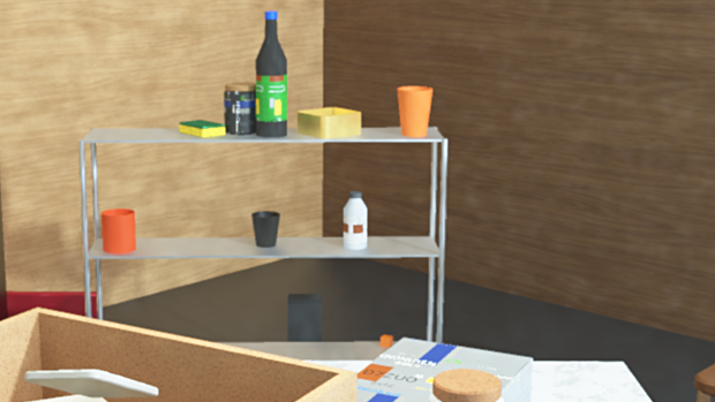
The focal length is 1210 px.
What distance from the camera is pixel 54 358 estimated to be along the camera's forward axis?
4.288ft

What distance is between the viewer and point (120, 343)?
125.8 centimetres

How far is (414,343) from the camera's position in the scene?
1.419m

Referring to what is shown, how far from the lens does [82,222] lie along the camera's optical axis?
290.6cm

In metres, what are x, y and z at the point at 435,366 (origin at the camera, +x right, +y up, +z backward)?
(0.086, -0.185, -1.344)

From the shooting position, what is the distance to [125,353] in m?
1.257

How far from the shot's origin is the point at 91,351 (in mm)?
1279

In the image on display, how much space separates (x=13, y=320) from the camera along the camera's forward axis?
1274mm

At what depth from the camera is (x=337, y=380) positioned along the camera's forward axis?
111.6 cm

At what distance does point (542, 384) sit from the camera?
1453mm
